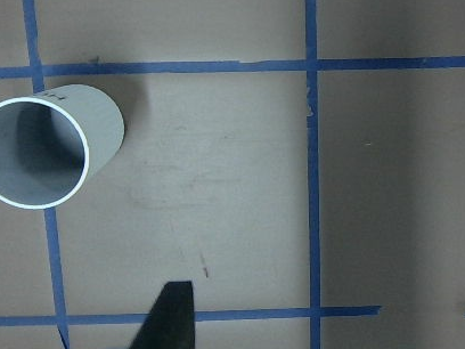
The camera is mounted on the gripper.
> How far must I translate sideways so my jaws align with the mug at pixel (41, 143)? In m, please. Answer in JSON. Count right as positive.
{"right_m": -0.247}
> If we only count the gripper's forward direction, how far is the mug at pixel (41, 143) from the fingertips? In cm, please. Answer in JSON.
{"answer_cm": 30.1}
